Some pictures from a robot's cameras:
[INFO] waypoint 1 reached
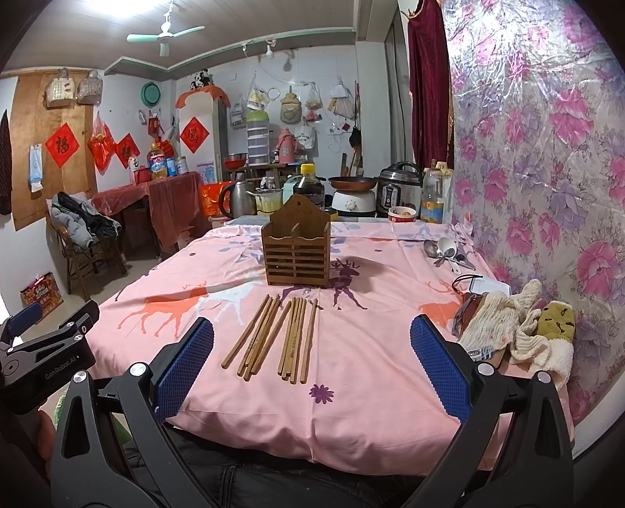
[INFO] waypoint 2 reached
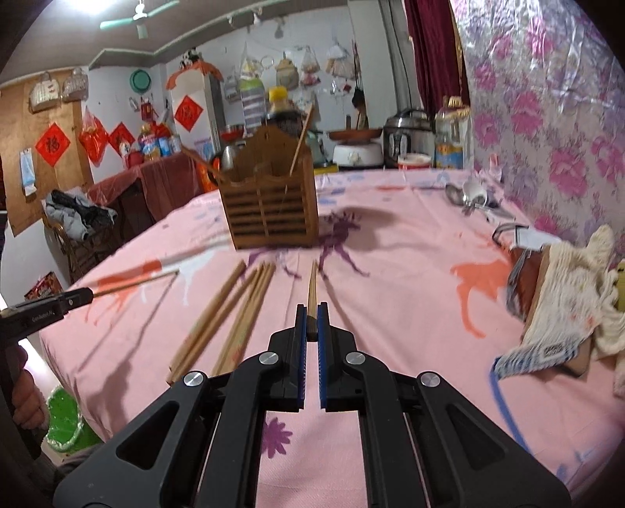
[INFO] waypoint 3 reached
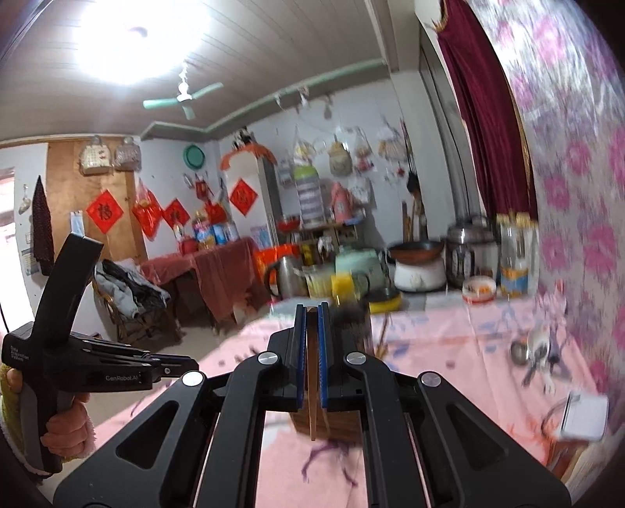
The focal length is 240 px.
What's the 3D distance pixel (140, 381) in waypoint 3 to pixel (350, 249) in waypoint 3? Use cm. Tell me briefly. Looks like 100.6 centimeters.
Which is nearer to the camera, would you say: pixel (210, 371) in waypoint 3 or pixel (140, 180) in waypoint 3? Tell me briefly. It looks like pixel (210, 371) in waypoint 3 is nearer.
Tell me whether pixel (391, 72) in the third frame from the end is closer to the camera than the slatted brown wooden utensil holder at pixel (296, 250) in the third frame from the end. no
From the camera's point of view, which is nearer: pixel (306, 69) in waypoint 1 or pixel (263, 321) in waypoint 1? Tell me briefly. That's pixel (263, 321) in waypoint 1.
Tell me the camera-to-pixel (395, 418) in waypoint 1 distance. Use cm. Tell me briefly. Around 22.6 centimeters.
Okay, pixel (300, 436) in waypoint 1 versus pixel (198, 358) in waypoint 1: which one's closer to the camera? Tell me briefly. I'd say pixel (198, 358) in waypoint 1.
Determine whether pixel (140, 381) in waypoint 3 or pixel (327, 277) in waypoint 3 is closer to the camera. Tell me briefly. Pixel (140, 381) in waypoint 3 is in front.
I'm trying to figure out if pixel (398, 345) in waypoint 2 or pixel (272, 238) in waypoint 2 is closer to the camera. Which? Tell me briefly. Pixel (398, 345) in waypoint 2 is nearer.
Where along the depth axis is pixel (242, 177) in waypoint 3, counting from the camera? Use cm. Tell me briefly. 259.3 centimeters from the camera.
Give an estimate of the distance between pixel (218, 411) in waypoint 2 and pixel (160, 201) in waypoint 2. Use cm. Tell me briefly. My estimate is 203.1 centimeters.
